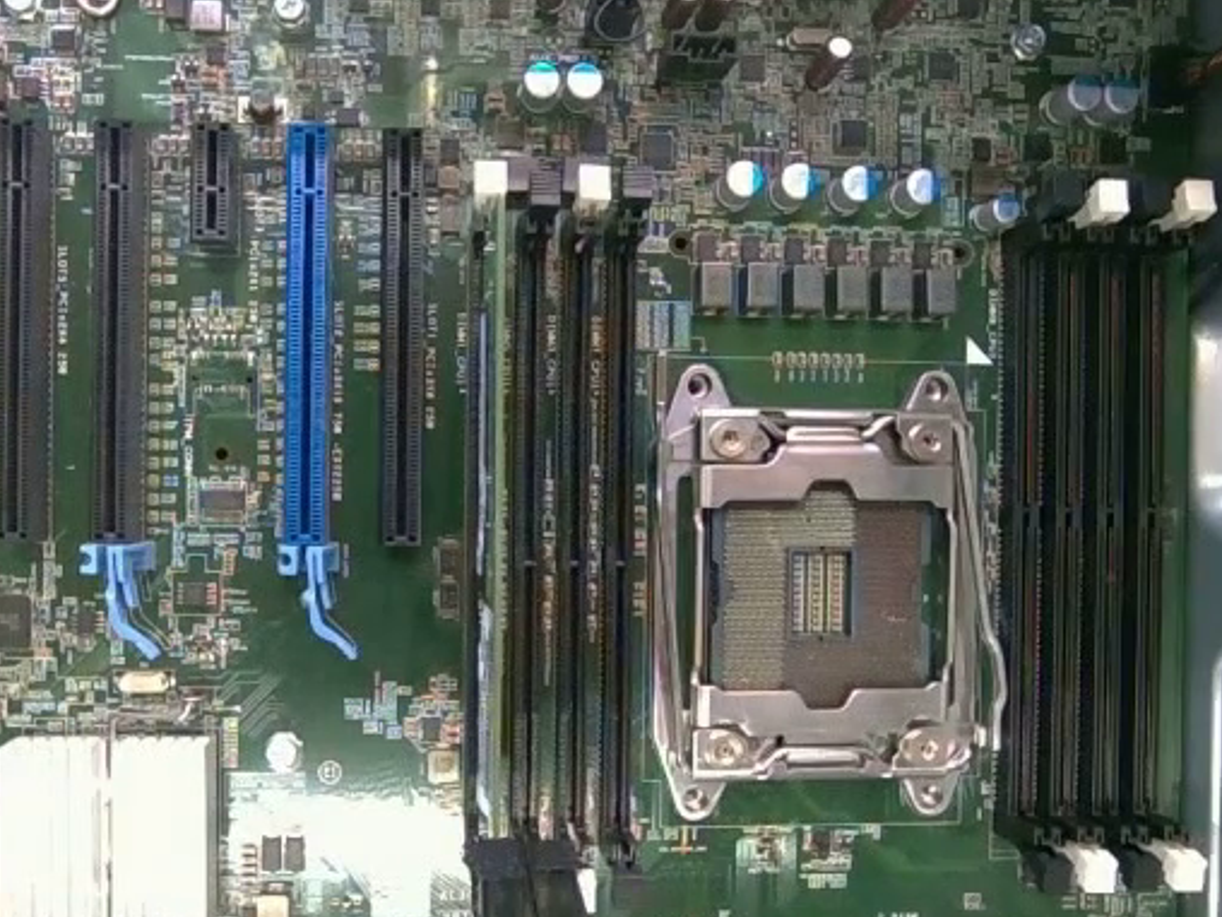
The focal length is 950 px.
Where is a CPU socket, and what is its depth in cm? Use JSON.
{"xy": [819, 566], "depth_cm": 21.5}
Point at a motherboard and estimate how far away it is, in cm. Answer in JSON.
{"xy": [407, 412], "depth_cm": 21.1}
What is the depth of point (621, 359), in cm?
21.4
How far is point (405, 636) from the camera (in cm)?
21.3
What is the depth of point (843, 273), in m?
0.211
